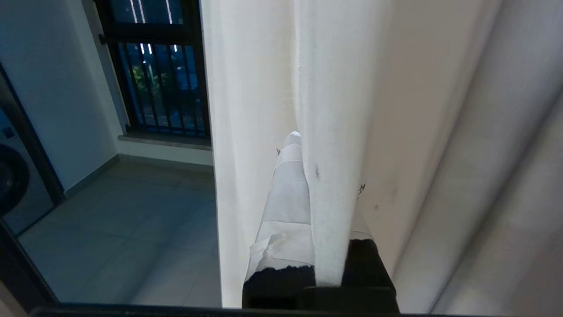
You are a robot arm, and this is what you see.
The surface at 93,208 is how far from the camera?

2.0 m

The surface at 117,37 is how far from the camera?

2.1 m

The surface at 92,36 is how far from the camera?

2.0 m

